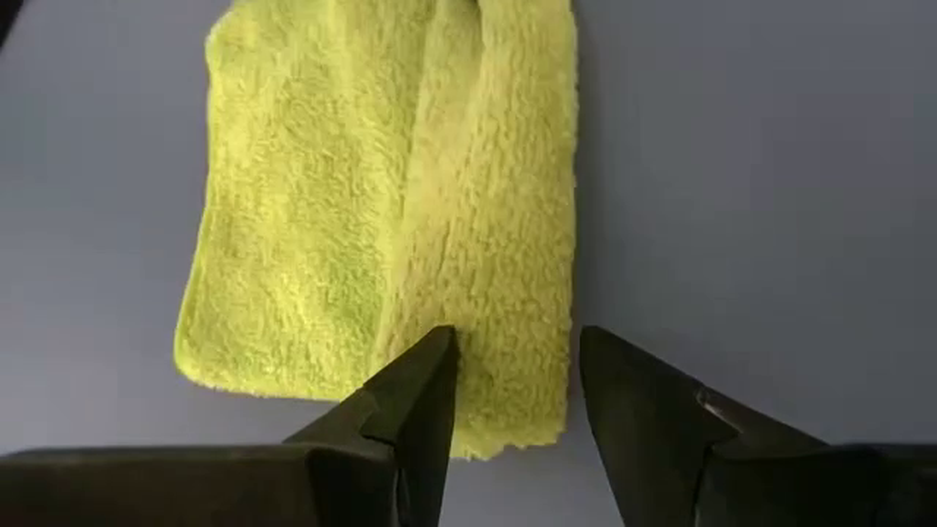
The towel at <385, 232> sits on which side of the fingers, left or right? Left.
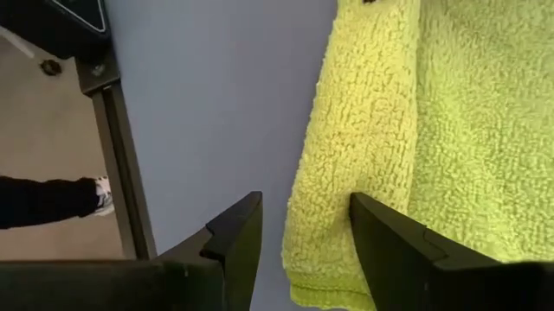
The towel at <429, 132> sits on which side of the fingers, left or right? Right.
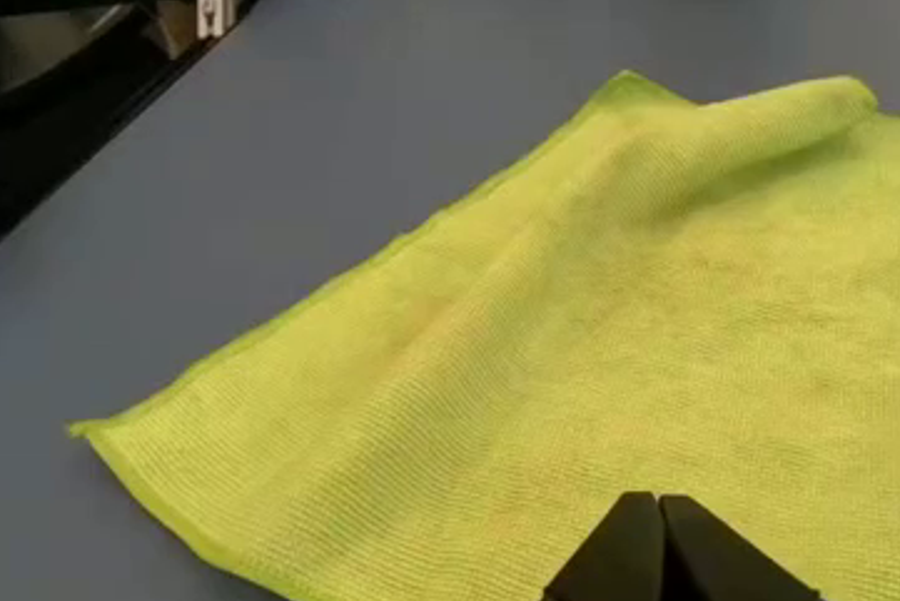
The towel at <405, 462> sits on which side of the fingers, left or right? Left.
